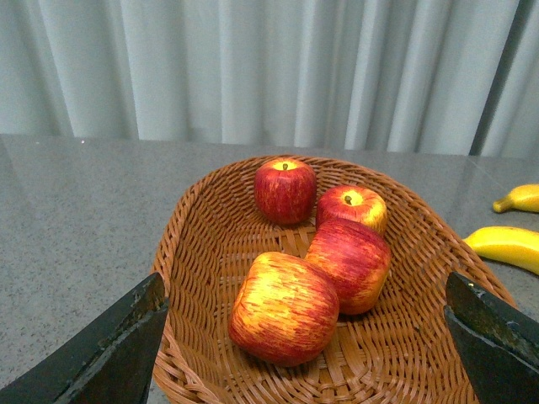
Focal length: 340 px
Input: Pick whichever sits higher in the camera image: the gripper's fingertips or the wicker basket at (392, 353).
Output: The gripper's fingertips
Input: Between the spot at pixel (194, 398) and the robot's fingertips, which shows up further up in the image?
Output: The robot's fingertips
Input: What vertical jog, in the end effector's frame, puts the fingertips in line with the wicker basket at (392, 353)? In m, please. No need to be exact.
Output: 0.14 m down
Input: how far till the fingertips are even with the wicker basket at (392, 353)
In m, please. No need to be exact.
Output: Roughly 0.08 m
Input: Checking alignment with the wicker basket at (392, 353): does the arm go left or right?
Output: Right
